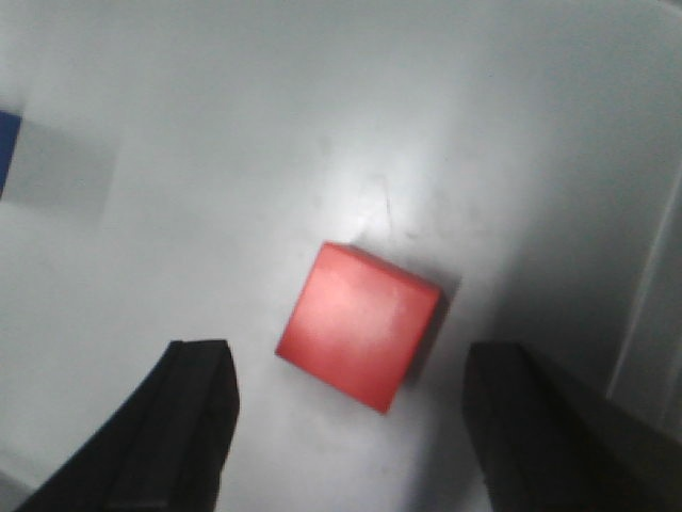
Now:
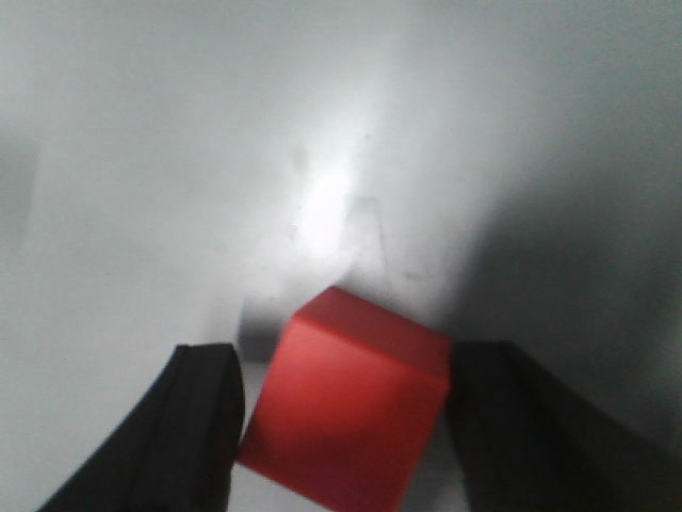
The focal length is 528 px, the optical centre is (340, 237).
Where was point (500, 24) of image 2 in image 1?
[479, 44]
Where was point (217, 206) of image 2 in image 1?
[260, 183]
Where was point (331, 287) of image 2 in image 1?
[348, 244]
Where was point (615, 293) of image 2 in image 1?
[567, 245]
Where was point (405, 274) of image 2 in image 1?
[406, 234]
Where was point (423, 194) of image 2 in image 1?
[421, 171]
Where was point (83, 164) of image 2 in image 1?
[155, 152]
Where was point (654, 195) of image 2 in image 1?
[595, 169]
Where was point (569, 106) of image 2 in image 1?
[530, 103]
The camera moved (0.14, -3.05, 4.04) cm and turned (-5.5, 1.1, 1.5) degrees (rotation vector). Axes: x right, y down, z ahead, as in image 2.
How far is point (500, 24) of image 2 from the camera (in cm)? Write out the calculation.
Match in image 1: (479, 44)
Lens distortion: small
Corrected for the turn = (479, 44) rotated by (5.5, -1.1, -1.5) degrees = (468, -18)
Parallax in y = -18 - 24 = -42 px
Pixels from centre = -18 - 237 = -255 px
Depth = (focal length * move down - pixels from centre * move ahead) / parallax = (528 * (-3.05) - (-255) * 4.04) / (-42) = (-1610.4 - (-1030.2)) / (-42) = -580.2 / (-42) = 13.8 cm
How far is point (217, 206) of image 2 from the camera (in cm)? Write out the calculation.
Match in image 1: (260, 183)
Lens distortion: small
Corrected for the turn = (260, 183) rotated by (5.5, -1.1, -1.5) degrees = (246, 133)
Parallax in y = 133 - 206 = -73 px
Pixels from centre = 133 - 237 = -104 px
Depth = (focal length * move down - pixels from centre * move ahead) / parallax = (528 * (-3.05) - (-104) * 4.04) / (-73) = (-1610.4 - (-420.16)) / (-73) = -1190.24 / (-73) = 16.3 cm
